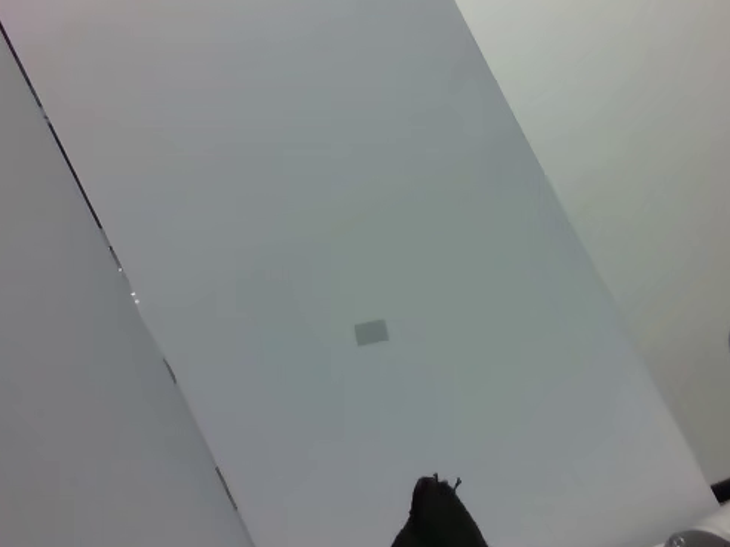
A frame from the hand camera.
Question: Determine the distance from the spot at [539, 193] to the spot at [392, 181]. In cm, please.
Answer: 13.7

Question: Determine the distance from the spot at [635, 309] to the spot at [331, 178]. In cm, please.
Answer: 88.8

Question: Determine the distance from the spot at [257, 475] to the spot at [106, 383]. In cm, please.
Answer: 18.5

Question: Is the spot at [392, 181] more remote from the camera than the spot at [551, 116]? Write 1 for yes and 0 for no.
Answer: 0

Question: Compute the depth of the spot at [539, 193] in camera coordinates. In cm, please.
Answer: 85.1

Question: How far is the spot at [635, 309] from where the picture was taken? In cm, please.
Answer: 159.4

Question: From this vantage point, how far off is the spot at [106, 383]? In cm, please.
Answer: 81.0

